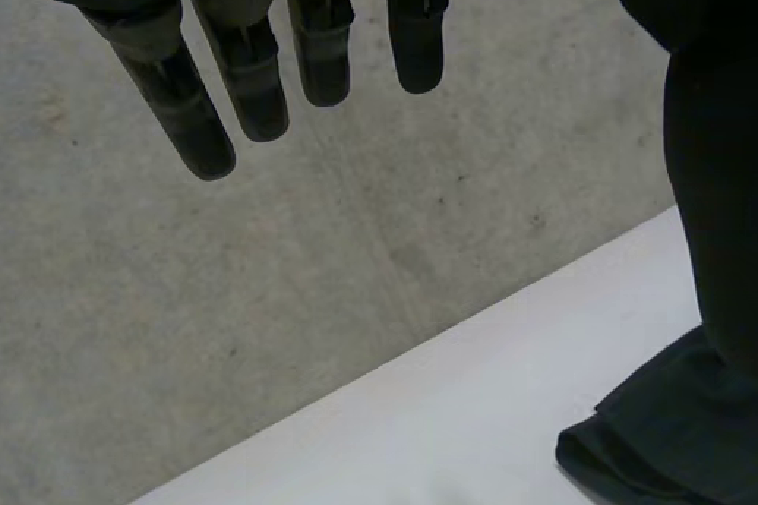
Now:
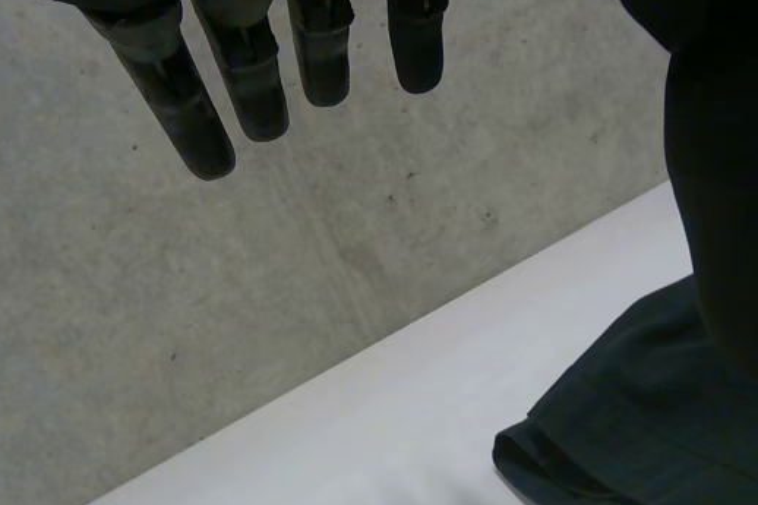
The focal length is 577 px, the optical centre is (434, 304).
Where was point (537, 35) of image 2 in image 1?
[586, 40]
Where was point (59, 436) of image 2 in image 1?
[126, 426]
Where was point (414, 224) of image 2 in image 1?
[463, 226]
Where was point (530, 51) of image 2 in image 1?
[579, 56]
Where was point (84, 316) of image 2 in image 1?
[151, 312]
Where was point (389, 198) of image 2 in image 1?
[440, 200]
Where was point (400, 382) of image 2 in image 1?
[452, 380]
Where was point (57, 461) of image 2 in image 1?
[125, 449]
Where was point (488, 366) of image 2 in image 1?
[541, 366]
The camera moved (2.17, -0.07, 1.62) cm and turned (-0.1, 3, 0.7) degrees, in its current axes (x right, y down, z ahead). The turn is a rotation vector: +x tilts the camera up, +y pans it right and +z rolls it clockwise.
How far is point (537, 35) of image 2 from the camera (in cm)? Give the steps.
Match in image 1: (586, 40)
Lens distortion: small
Corrected for the turn = (586, 40) rotated by (0.1, -3, -0.7) degrees = (551, 40)
Disparity in x = 551 − 537 = 14 px
Pixels from centre = 551 − 434 = 117 px
Depth = (focal length × move right − pixels from centre × move ahead) ÷ disparity = (577 × 2.17 − 117 × 1.62) ÷ 14 = (1252.09 − 189.54) ÷ 14 = 1062.55 ÷ 14 = 75.9 cm
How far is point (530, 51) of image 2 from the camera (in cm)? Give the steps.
Match in image 1: (579, 56)
Lens distortion: small
Corrected for the turn = (579, 56) rotated by (0.1, -3, -0.7) degrees = (544, 56)
Disparity in x = 544 − 530 = 14 px
Pixels from centre = 544 − 434 = 110 px
Depth = (focal length × move right − pixels from centre × move ahead) ÷ disparity = (577 × 2.17 − 110 × 1.62) ÷ 14 = (1252.09 − 178.2) ÷ 14 = 1073.89 ÷ 14 = 76.7 cm
